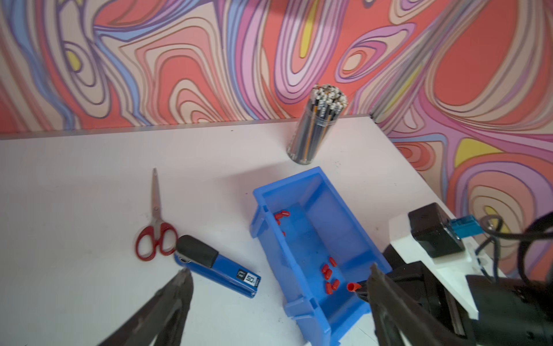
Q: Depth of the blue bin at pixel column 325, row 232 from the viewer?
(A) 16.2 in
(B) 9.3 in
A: A
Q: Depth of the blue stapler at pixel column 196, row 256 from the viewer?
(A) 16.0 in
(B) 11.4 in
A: B
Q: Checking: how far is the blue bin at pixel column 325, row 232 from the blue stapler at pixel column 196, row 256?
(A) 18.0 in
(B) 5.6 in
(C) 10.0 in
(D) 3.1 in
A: C
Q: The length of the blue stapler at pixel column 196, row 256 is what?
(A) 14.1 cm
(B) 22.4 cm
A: A
